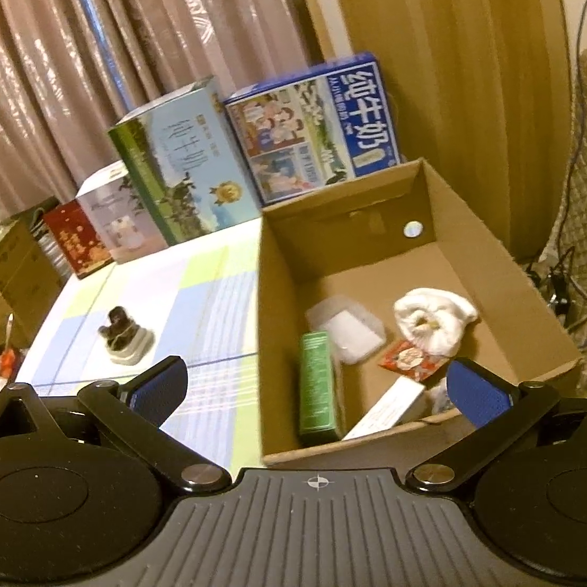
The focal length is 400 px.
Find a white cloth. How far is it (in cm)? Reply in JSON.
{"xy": [431, 318], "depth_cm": 37.7}
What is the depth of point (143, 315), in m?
0.607
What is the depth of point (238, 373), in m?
0.460
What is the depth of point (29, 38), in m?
1.139
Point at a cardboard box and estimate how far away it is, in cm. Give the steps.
Position in the image: (313, 129)
Endpoints: (243, 150), (388, 105)
Apparent size = √((388 - 243)² + (150 - 105)²) = 152 px
True size ≈ 27.0 cm
Depth = focal length × true size / apparent size = 400 × 27.0 / 152 = 71.1 cm
